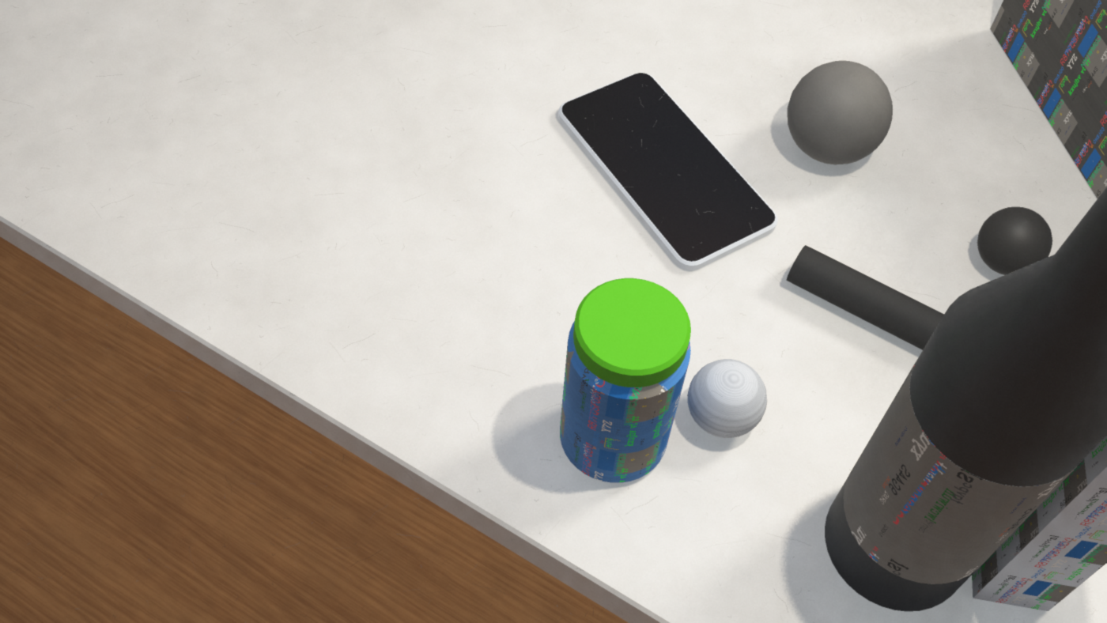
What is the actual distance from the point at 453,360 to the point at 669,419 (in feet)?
0.477

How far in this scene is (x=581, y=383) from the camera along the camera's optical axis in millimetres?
531

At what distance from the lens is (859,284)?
65.3cm

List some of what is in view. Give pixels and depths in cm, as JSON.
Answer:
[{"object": "jar", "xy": [623, 379], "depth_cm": 51.1}]

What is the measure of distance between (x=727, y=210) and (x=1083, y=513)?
29.5cm

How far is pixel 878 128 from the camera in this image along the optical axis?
69.6 cm

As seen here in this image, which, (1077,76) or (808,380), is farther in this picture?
(1077,76)

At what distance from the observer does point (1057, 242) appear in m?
0.710

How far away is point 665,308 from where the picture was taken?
1.728ft

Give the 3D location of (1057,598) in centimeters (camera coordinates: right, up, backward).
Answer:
(25.4, -14.5, -55.7)

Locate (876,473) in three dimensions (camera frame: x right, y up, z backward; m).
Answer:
(0.148, -0.075, -0.508)

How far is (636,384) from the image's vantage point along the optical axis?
51.5 cm

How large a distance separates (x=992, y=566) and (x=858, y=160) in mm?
298

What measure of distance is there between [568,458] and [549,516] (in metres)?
0.034

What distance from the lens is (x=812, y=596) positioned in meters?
0.571

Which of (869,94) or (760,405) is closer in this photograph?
(760,405)

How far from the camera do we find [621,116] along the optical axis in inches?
29.37

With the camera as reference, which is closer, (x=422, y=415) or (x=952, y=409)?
(x=952, y=409)
